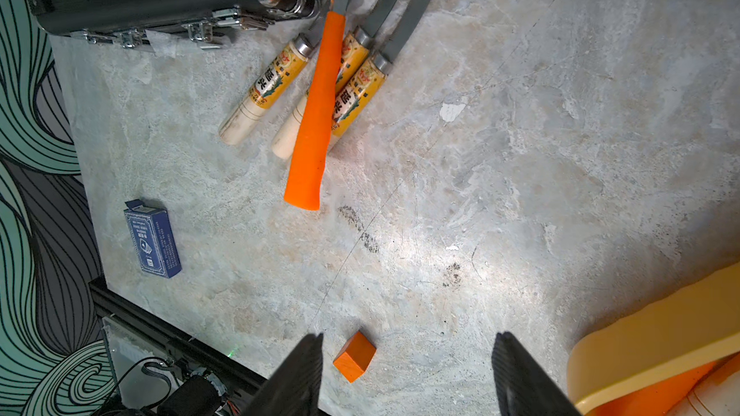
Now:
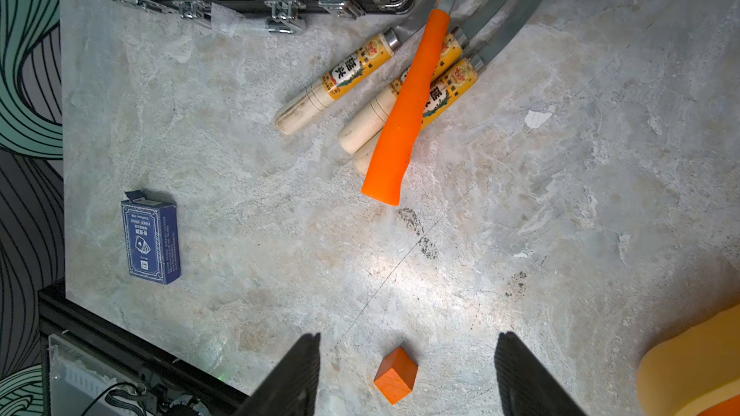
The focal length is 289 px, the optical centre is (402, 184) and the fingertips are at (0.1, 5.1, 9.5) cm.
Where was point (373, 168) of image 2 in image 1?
[291, 178]
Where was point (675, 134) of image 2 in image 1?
[593, 117]
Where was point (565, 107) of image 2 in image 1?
[477, 97]
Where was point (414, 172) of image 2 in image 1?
[347, 172]
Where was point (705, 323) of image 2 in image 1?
[639, 312]
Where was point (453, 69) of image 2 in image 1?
[359, 71]
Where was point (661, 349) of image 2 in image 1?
[593, 338]
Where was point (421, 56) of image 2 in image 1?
[321, 63]
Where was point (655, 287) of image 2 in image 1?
[586, 278]
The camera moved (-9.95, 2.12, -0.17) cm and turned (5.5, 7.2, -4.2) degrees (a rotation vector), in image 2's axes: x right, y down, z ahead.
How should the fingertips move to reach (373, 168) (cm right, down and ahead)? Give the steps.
Same point in image 1: (291, 178)
Lens distortion: small
Corrected for the turn = (291, 178) rotated by (-5.5, -7.2, 4.2) degrees = (247, 196)
Disparity in x = 247 - 373 = -126 px
Pixels from centre = 247 - 402 = -155 px
Depth = (focal length × move right - pixels from centre × move ahead) / disparity = (289 × (-9.95) - (-155) × (-0.17)) / (-126) = (-2875.55 - 26.35) / (-126) = -2901.9 / (-126) = 23.0 cm
Right of the camera = (x - centre x) × depth / focal length = (373 - 402) × 23.0 / 289 = -2.3 cm
Down from the camera = (y - centre y) × depth / focal length = (168 - 184) × 23.0 / 289 = -1.3 cm
Offset = (right, down, depth) - fingertips = (-2.3, -1.3, 23.0) - (0.1, 5.1, 9.5) = (-2.4, -6.4, 13.5) cm
Between the fingers? no
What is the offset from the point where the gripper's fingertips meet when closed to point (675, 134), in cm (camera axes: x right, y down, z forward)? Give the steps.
Same point in image 1: (593, 117)
Lens distortion: small
Corrected for the turn = (593, 117) rotated by (-5.5, -7.2, 4.2) degrees = (545, 161)
Disparity in x = 545 - 675 = -130 px
Pixels from centre = 545 - 402 = 143 px
Depth = (focal length × move right - pixels from centre × move ahead) / disparity = (289 × (-9.95) - 143 × (-0.17)) / (-130) = (-2875.55 - (-24.31)) / (-130) = -2851.24 / (-130) = 21.9 cm
Right of the camera ≈ 20.8 cm
Down from the camera ≈ -3.6 cm
Offset = (right, down, depth) - fingertips = (20.8, -3.6, 21.9) - (0.1, 5.1, 9.5) = (20.7, -8.7, 12.4) cm
Between the fingers? no
